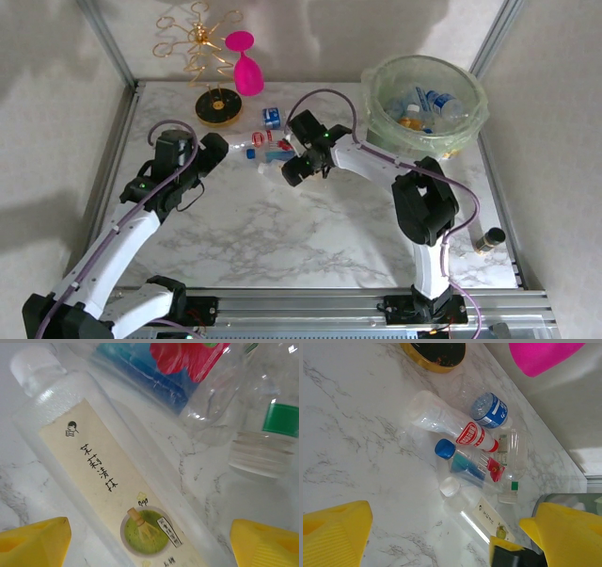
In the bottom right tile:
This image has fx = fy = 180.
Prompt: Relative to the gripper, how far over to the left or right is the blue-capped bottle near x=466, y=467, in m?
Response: right by 0.021 m

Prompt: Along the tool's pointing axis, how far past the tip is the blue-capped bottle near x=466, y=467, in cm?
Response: 19.2 cm

